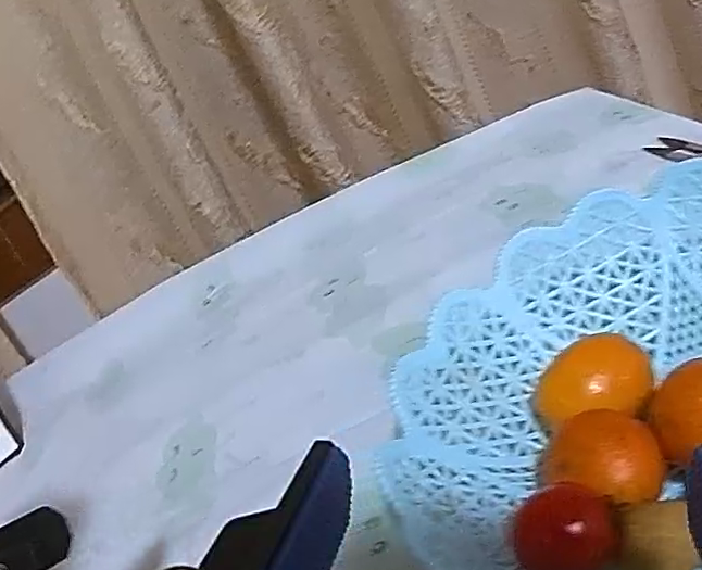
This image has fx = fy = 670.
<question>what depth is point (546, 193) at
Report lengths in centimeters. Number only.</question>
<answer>43.1</answer>
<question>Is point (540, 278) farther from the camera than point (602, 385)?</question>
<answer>Yes.</answer>
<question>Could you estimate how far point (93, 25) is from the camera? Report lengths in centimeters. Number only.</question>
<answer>66.7</answer>
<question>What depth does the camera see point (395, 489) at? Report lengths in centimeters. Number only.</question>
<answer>18.8</answer>
